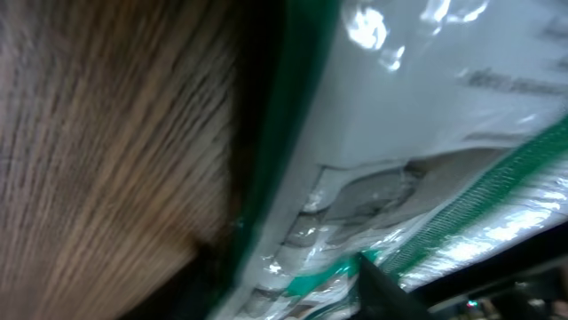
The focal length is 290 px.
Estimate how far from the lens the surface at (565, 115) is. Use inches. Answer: ~3in
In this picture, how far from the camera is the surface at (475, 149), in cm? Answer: ~7cm
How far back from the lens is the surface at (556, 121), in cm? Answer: ~7cm
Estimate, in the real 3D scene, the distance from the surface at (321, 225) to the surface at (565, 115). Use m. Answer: ~0.07m
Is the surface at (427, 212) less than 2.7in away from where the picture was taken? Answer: No
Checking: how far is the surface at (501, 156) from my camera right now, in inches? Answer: ~3in
